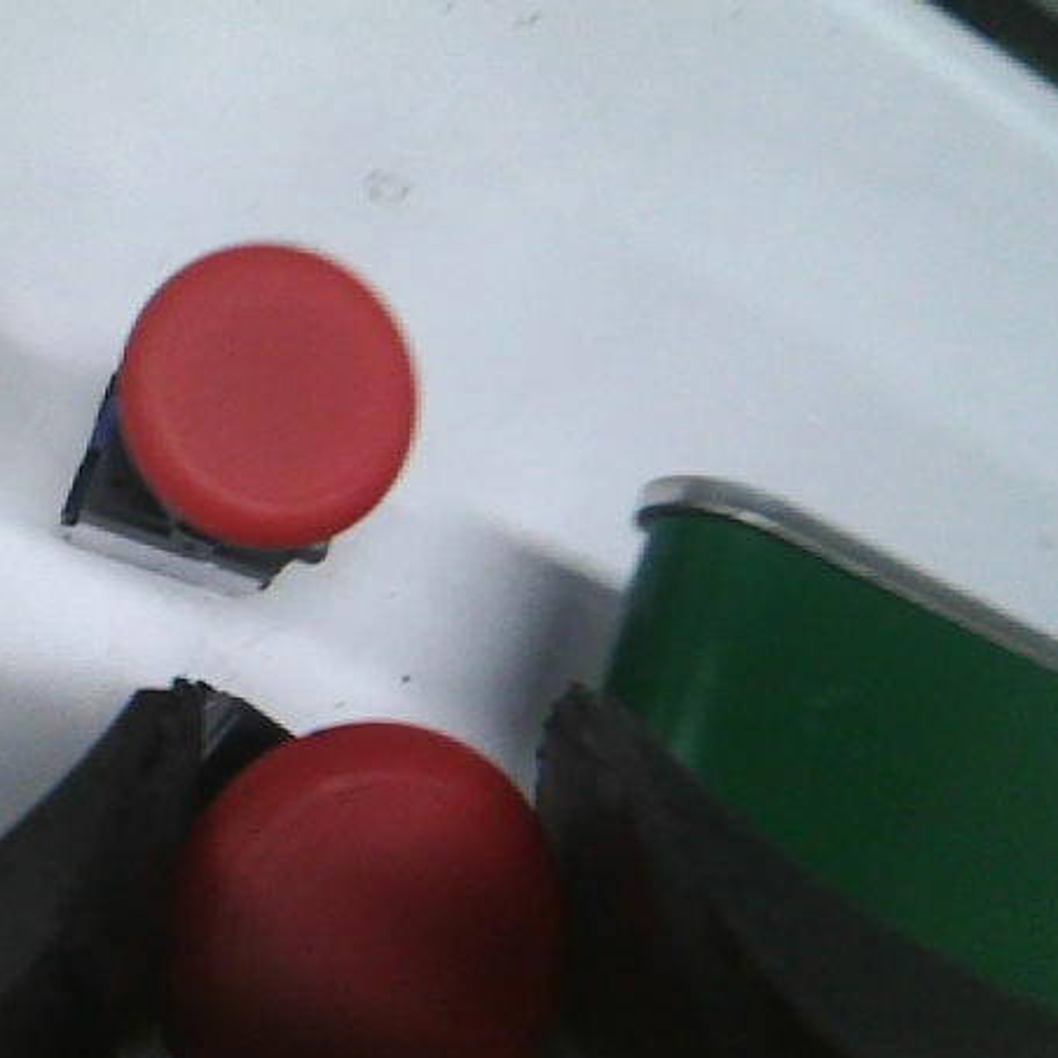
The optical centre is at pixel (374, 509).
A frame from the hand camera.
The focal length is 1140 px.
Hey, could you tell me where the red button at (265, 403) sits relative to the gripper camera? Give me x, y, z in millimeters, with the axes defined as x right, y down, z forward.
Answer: (-14, -13, 143)
